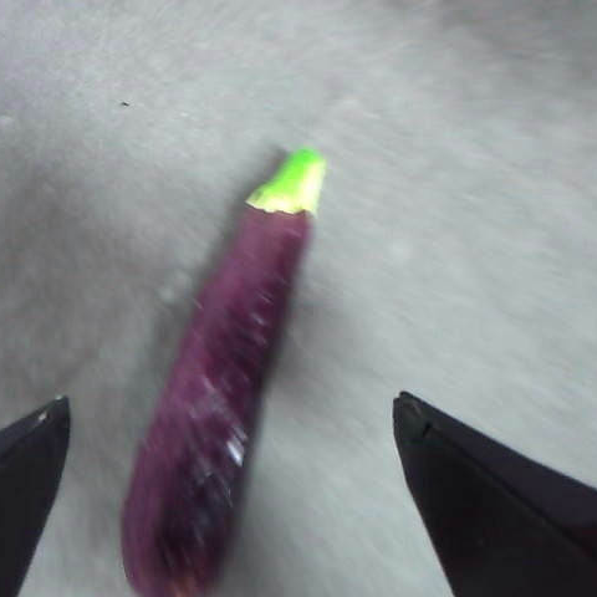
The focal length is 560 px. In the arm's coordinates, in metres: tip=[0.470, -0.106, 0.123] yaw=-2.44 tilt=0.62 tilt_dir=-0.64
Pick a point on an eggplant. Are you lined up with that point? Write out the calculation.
Eggplant: pixel (224, 387)
Where the gripper would land if it went straight down: (275, 424)
Gap right in the picture ≈ -0.015 m
Gap up in the picture ≈ 0.013 m
Picture right, in the arm's axes = (cos(yaw), sin(yaw)) = (cos(-2.44), sin(-2.44)) = (-0.764, -0.645)
Picture up, in the arm's axes = (-sin(yaw), cos(yaw)) = (0.645, -0.764)
Move = gap right · picture right + gap up · picture up = -0.015 · (-0.764, -0.645) + 0.013 · (0.645, -0.764) = (0.020, 0.000) m
New position = tip + move = (0.470, -0.106) + (0.020, 0.000) = (0.490, -0.106) m
Distance to move = √(0.020² + 0.000²) = 0.02000 m
Lined up (within 0.02 m)? 0.02000 ≥ 0.02, so no
